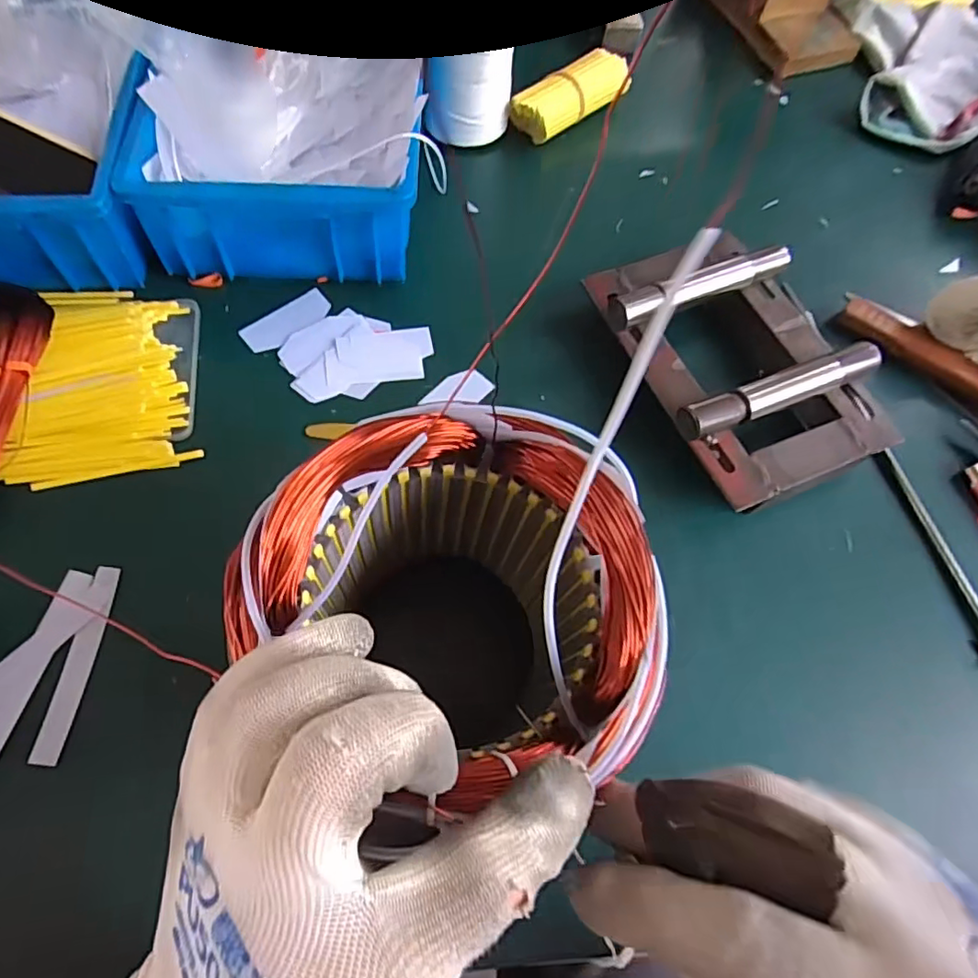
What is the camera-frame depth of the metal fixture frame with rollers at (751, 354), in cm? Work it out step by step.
Edge pixels: (670, 249), (821, 481)
Real size across the line of sight ≈ 19.1 cm
Size in the image = √((821 - 670)² + (481 - 249)²) = 277 px
Focal length ≈ 580 px
Depth = focal length × real size / size in the image = 580 × 19.1 / 277 = 40.0 cm
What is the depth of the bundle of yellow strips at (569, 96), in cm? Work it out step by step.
Edge pixels: (513, 126), (625, 59)
Real size across the line of sight ≈ 11.9 cm
Size in the image = √((625 - 513)² + (126 - 59)²) = 131 px
Depth = focal length × real size / size in the image = 580 × 11.9 / 131 = 52.7 cm
